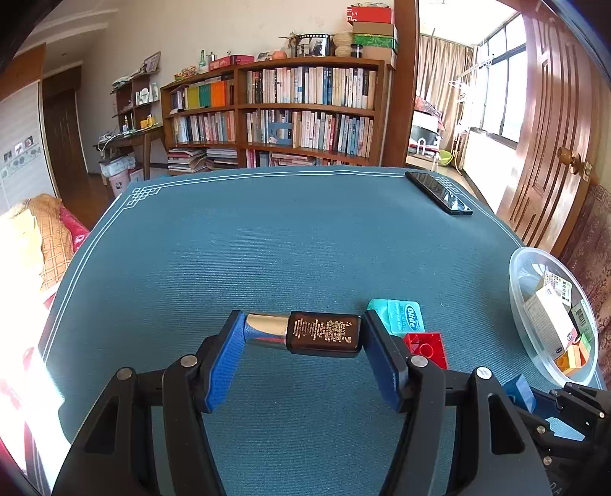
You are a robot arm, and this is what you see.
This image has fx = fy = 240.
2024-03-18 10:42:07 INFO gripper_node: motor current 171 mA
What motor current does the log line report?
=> The log line reports a motor current of 171 mA.
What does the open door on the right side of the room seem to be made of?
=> The door seems to be made of wood.
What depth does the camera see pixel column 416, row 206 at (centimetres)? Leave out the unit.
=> 35.9
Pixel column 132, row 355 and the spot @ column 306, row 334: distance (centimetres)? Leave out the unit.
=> 16.0
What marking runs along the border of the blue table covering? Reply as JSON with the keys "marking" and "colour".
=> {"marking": "lines", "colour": "white"}
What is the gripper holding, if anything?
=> The gripper is holding a small dark brown item with a shiny gold-coloured end and printed lettering.
